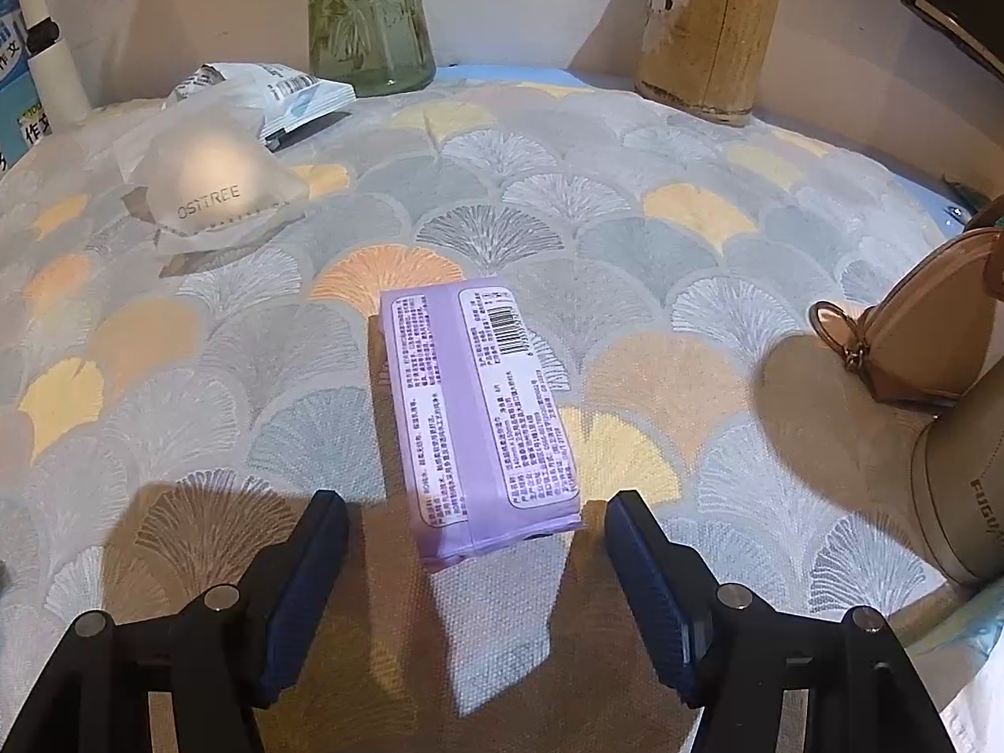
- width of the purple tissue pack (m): 0.039
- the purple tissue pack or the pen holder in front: purple tissue pack
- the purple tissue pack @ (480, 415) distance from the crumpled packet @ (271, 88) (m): 0.229
